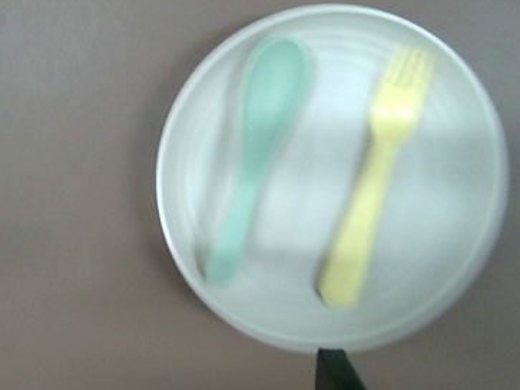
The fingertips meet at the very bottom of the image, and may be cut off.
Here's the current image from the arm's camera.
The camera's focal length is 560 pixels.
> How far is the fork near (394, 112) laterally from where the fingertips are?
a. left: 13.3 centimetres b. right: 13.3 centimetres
b
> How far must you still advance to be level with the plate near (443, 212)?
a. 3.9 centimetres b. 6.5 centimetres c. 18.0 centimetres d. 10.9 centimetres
c
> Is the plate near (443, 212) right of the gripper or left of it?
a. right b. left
a
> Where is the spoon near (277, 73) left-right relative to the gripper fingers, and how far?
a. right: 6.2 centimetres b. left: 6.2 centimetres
a
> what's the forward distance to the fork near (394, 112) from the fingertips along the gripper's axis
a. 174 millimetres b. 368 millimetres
a
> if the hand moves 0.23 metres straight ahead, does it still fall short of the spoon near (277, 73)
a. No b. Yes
a
